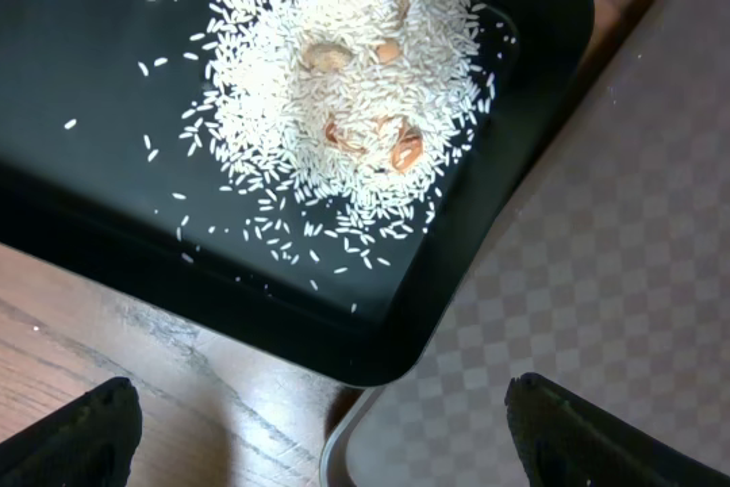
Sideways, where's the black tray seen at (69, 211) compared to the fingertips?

Should be 4.7 inches to the left.

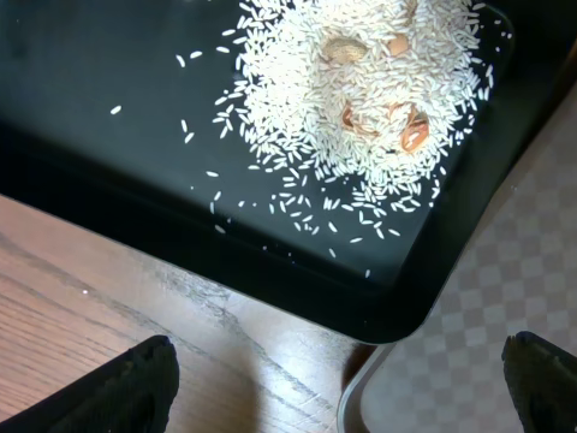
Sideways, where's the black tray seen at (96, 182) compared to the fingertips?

Should be 5.1 inches to the left.

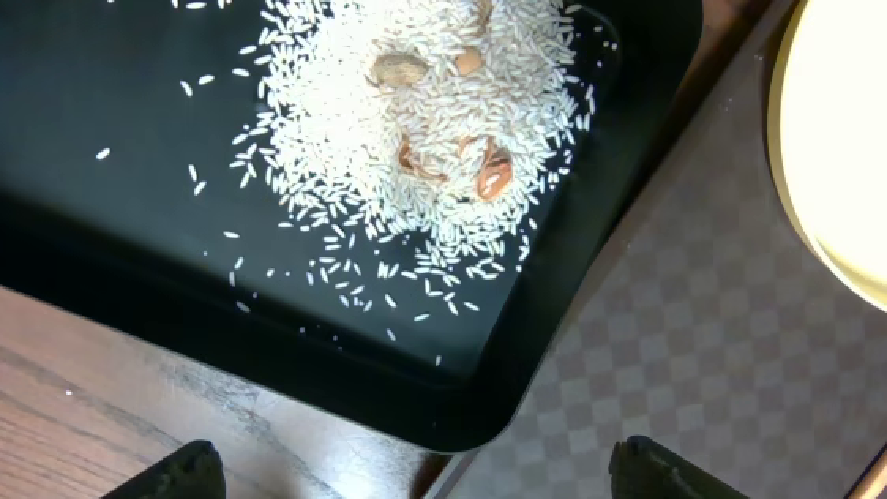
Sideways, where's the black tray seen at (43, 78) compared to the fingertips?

Should be 5.6 inches to the left.

